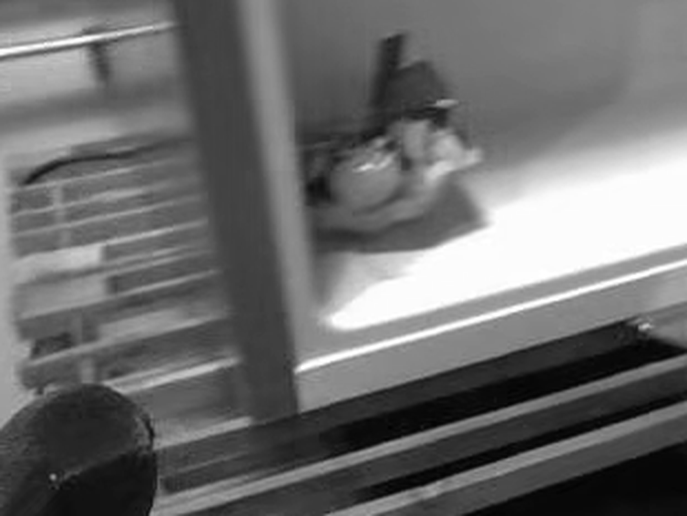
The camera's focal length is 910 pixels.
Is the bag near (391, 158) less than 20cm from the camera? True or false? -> false
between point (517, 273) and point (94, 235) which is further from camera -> point (94, 235)
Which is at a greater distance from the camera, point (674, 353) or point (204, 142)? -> point (674, 353)
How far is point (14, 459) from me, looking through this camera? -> 7.5cm
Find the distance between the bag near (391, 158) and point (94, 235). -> 21.0cm
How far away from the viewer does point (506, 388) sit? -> 38.2cm
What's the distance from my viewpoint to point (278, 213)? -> 31.1cm
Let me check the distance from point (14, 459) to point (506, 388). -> 32.5cm
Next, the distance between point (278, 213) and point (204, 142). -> 3.5cm
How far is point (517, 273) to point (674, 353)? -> 7.8cm
